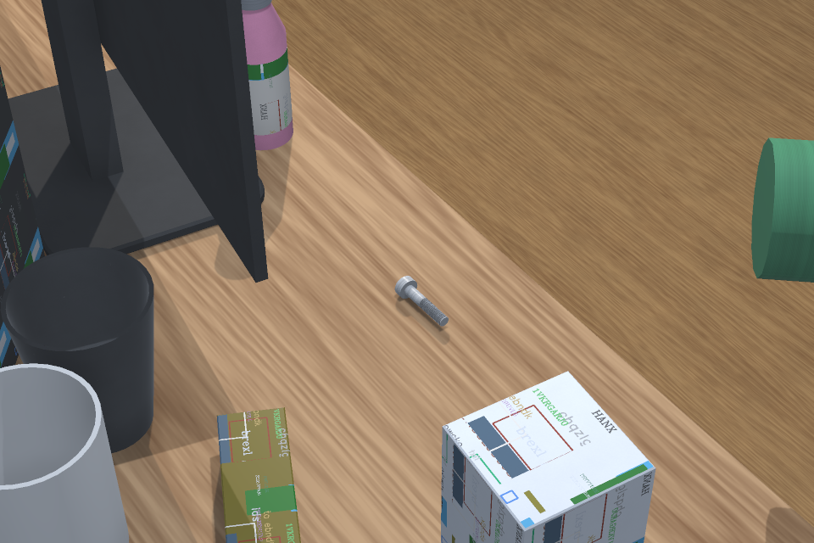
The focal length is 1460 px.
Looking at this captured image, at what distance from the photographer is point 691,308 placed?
223.7 cm

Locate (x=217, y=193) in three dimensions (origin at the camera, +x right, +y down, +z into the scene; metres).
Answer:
(-0.114, -0.047, 0.876)

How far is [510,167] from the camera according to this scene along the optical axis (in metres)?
2.50

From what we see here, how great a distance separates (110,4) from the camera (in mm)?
978

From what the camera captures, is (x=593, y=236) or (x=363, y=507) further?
(x=593, y=236)

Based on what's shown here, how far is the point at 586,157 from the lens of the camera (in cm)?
251.6

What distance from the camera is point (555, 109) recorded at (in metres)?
2.62

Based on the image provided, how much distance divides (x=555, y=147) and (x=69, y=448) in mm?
1758

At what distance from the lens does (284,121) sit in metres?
1.15

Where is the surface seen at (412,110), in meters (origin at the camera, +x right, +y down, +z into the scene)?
(0.010, -0.288, 2.620)

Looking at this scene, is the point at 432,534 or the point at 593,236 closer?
the point at 432,534

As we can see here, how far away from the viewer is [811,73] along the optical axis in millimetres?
2696

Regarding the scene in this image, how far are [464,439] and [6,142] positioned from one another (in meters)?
0.43

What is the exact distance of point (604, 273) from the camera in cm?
229.7

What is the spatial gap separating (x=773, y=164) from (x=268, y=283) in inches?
17.31

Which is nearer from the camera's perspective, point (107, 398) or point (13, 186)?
point (107, 398)

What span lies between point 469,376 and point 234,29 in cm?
32.6
